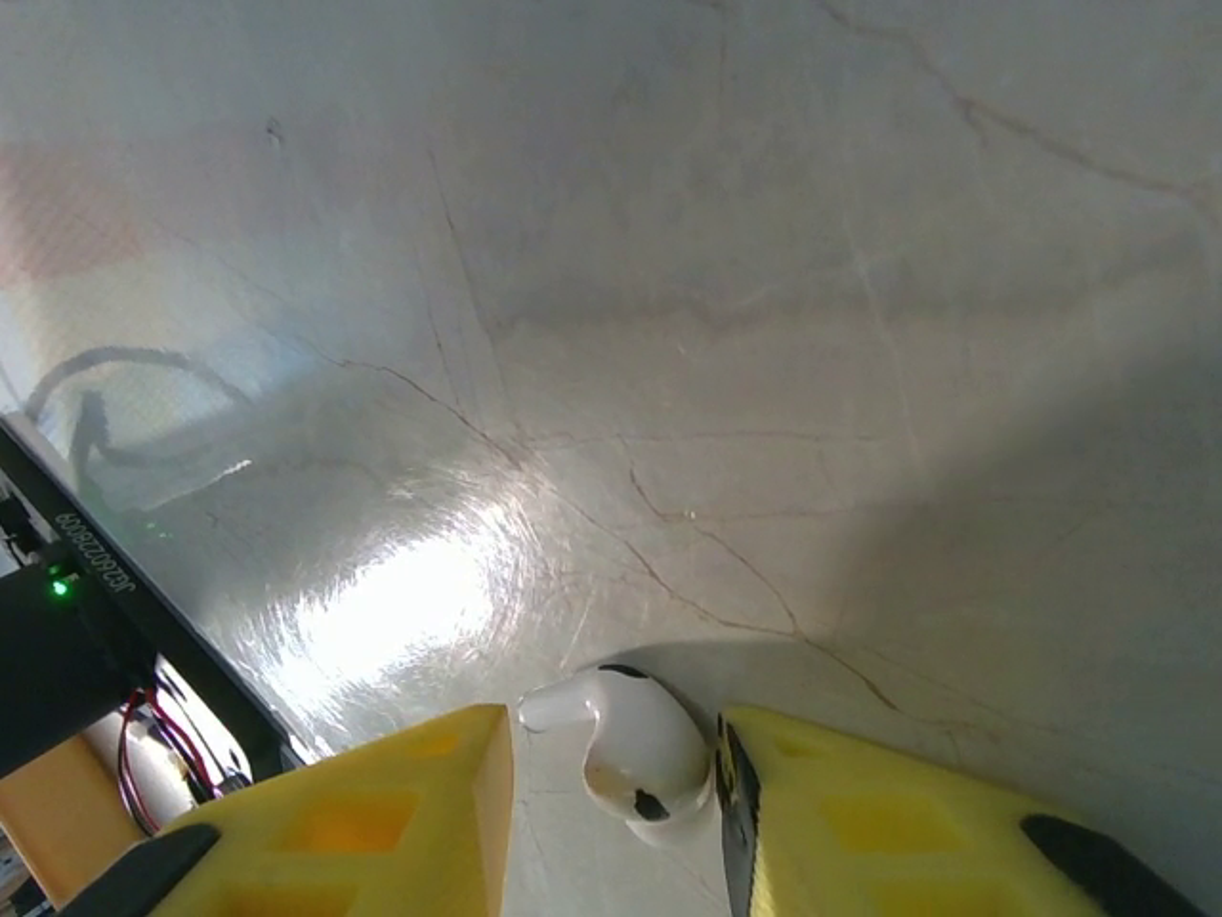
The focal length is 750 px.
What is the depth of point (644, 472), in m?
0.083
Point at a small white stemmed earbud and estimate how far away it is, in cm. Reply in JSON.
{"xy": [631, 747], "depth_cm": 8.7}
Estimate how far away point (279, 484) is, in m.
0.147
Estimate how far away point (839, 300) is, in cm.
6.1
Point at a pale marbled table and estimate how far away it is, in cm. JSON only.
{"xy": [764, 383], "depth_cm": 6.8}
